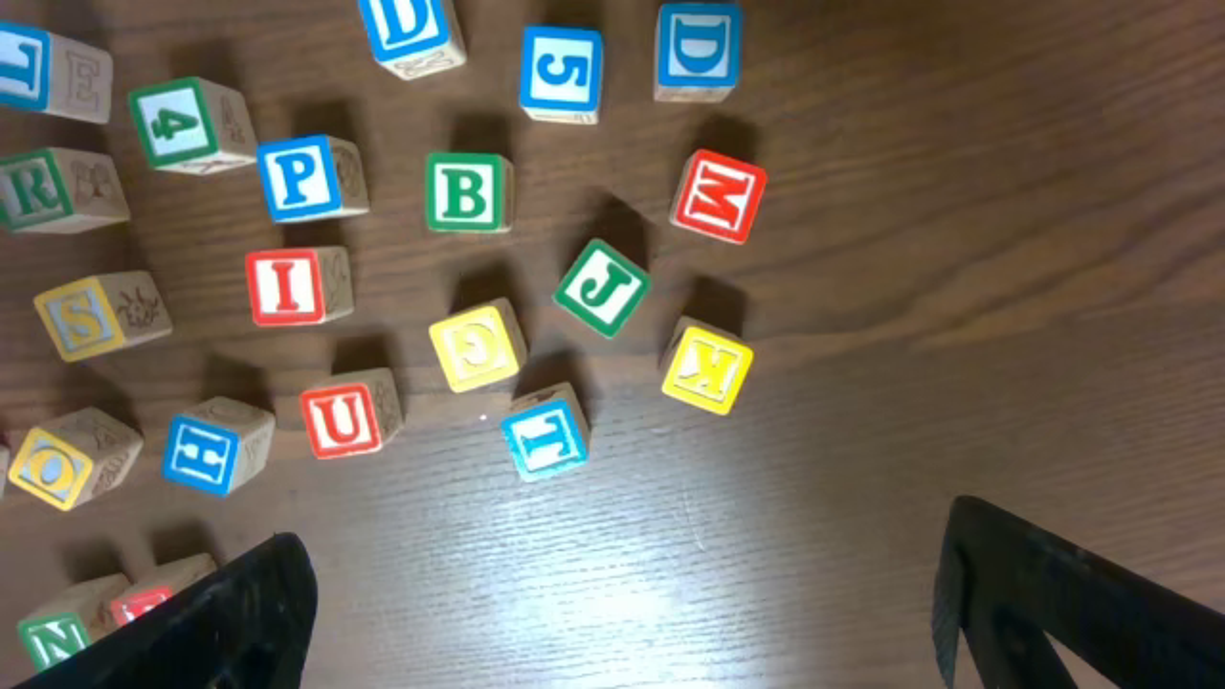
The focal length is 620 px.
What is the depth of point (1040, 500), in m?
0.30
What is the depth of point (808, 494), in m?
0.30
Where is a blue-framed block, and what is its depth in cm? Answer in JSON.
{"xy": [201, 443], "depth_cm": 26.7}
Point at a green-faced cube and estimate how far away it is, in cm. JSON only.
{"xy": [605, 286], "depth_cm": 25.2}
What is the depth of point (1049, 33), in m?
0.26
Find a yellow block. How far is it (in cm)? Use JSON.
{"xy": [712, 360], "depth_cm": 25.6}
